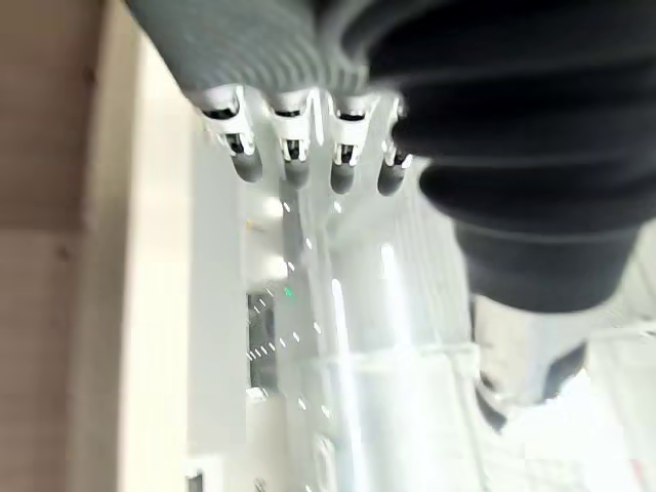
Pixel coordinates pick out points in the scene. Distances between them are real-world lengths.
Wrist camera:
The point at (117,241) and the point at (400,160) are 20.6 centimetres apart.
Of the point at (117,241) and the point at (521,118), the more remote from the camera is the point at (117,241).
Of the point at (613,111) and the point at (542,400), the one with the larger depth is the point at (542,400).
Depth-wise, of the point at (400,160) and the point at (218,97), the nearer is the point at (218,97).
